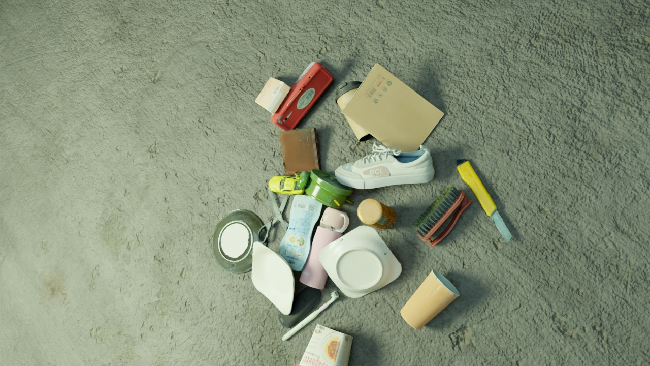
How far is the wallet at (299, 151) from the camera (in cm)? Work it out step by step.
Edges: (296, 129), (302, 171)
Real span across the view ≈ 11.4 cm
Span in the image = √((302 - 296)² + (171 - 129)²) = 42 px
Focal length ≈ 470 px
Depth = focal length · real span / span in the image = 470 · 11.4 / 42 = 127.6 cm
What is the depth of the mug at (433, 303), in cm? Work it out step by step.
Edges: (403, 319), (449, 280)
Real span across the view ≈ 13.4 cm
Span in the image = √((449 - 403)² + (319 - 280)²) = 60 px
Depth = focal length · real span / span in the image = 470 · 13.4 / 60 = 105.0 cm
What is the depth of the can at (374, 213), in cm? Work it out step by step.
Edges: (357, 207), (396, 220)
Real span across the view ≈ 9.5 cm
Span in the image = √((396 - 357)² + (220 - 207)²) = 41 px
Depth = focal length · real span / span in the image = 470 · 9.5 / 41 = 108.9 cm
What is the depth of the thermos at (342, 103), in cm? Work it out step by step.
Edges: (347, 82), (359, 140)
Real span across the view ≈ 15.2 cm
Span in the image = √((359 - 347)² + (140 - 82)²) = 59 px
Depth = focal length · real span / span in the image = 470 · 15.2 / 59 = 121.1 cm
